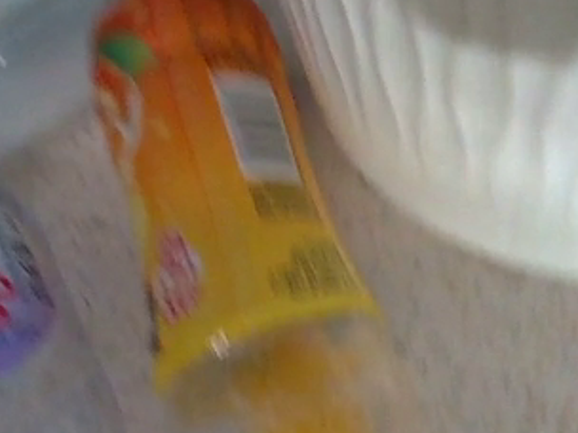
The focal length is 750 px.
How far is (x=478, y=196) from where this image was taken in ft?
0.670

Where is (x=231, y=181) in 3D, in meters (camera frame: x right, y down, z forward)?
(-0.015, -0.009, 0.195)

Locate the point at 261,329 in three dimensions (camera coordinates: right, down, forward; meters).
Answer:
(-0.007, 0.027, 0.174)

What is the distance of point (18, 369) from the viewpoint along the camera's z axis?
203mm

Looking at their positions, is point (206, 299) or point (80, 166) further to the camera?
point (80, 166)

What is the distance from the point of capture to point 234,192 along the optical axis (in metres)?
0.193

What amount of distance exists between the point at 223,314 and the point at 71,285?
0.102 metres

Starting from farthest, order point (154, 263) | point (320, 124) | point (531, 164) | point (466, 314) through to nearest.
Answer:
point (320, 124)
point (466, 314)
point (154, 263)
point (531, 164)

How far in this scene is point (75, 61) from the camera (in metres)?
0.274

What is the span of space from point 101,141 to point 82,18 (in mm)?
47

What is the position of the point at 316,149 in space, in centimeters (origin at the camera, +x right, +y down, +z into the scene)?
(1.0, -2.4, 26.7)

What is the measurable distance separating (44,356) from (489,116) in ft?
0.447

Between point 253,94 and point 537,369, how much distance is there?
11.5 centimetres

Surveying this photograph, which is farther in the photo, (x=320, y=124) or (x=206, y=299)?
(x=320, y=124)

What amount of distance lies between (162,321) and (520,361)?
0.106 m

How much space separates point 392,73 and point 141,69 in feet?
0.252

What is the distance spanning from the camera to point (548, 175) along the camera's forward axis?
174 millimetres

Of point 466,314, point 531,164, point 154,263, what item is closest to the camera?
point 531,164

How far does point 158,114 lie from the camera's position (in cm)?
20.9

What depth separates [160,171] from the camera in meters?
0.202

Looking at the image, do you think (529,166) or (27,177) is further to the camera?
(27,177)

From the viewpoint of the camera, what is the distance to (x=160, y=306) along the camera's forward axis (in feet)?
0.616

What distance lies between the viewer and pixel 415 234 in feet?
0.800
